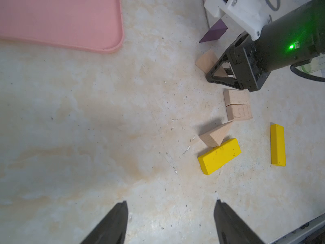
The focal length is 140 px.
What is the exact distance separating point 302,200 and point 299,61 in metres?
0.355

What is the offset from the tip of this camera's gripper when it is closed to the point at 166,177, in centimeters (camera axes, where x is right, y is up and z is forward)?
(0.4, -2.7, 11.2)

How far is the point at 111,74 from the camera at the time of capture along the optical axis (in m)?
0.204

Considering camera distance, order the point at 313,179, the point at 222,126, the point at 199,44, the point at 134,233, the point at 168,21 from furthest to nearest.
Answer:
the point at 313,179, the point at 199,44, the point at 168,21, the point at 222,126, the point at 134,233

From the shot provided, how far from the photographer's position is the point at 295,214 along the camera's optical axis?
1.005ft

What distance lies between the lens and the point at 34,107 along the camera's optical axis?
0.162 meters

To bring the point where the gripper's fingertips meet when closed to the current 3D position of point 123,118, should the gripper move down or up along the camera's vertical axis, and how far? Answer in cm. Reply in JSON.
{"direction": "up", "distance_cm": 5.7}

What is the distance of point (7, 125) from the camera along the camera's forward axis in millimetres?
151

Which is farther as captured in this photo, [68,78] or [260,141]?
[260,141]

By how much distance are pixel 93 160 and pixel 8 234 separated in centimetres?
9.5

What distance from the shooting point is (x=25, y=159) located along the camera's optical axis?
151mm

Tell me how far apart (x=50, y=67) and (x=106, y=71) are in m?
0.065

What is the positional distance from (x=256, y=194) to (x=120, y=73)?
33.3 centimetres

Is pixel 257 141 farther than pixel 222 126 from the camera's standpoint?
Yes

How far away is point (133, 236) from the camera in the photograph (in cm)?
17.4

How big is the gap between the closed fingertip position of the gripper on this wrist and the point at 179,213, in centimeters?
13.5

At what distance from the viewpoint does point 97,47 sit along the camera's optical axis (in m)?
0.202

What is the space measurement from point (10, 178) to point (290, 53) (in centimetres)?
33.8

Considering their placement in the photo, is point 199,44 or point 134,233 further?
point 199,44

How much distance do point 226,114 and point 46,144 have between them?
0.962ft

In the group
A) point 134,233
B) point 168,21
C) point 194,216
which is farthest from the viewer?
point 168,21

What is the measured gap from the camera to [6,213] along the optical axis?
13.7cm

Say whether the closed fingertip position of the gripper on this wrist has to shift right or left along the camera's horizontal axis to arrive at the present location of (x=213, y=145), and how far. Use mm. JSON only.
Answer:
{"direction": "right", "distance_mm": 86}

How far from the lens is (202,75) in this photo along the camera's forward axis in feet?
0.898

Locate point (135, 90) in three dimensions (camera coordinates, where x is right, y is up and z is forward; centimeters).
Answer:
(-4.1, 4.6, 21.4)

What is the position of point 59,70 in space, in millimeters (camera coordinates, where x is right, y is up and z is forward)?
(-132, 61, 179)

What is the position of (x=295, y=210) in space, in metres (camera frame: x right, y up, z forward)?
(0.314, -0.196, 0.309)
